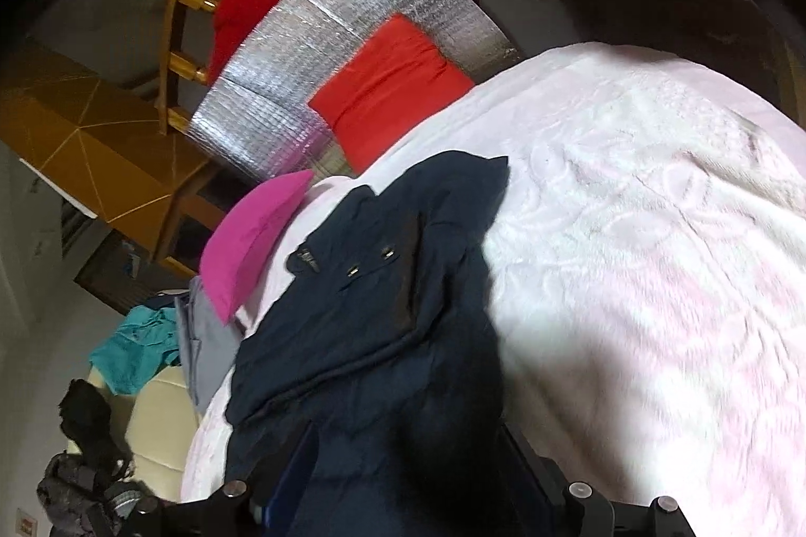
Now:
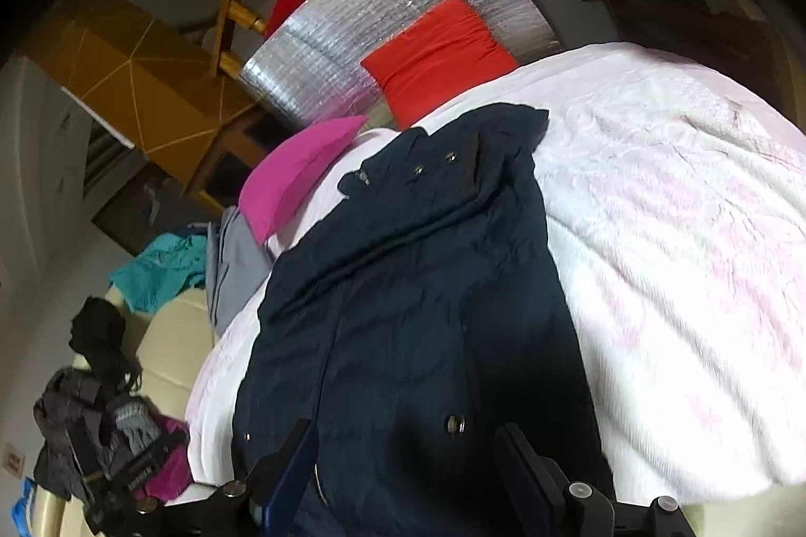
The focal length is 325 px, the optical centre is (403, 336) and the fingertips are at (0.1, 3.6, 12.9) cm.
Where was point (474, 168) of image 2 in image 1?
[410, 280]
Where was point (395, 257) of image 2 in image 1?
[337, 391]
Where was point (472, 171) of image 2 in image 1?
[408, 285]
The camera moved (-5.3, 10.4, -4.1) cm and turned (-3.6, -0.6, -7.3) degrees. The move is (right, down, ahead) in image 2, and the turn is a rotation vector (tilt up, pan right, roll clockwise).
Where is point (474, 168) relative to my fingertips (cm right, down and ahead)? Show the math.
In image 1: (410, 280)
Lens distortion: too large to triangulate
Depth ~ 26.9 cm
Right of the camera ~ 6.6 cm
Down from the camera ~ -15.7 cm
Offset = (right, down, depth) - fingertips = (6.6, -15.7, 26.9) - (0.1, 3.6, 12.9) = (6.5, -19.3, 14.0) cm
Between the fingers? no
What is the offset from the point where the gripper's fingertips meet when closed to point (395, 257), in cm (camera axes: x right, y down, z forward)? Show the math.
In image 1: (337, 391)
Lens distortion: small
With the camera's turn undone = (337, 391) rotated by (3.6, 0.6, 7.3) degrees = (336, 362)
Disparity in y = 362 - 257 = 105 px
Pixels from centre = 362 - 336 = 26 px
Depth = (focal length * move down - pixels from centre * move ahead) / disparity = (325 * 10.4 - 26 * (-4.1)) / 105 = (3380 - (-106.6)) / 105 = 3486.6 / 105 = 33.2 cm
Right of the camera = (x - centre x) * depth / focal length = (395 - 403) * 33.2 / 325 = -0.8 cm
Down from the camera = (y - centre y) * depth / focal length = (257 - 336) * 33.2 / 325 = -8.1 cm
Offset = (right, down, depth) - fingertips = (-0.8, -8.1, 33.2) - (0.1, 3.6, 12.9) = (-0.9, -11.7, 20.3) cm
Between the fingers? no
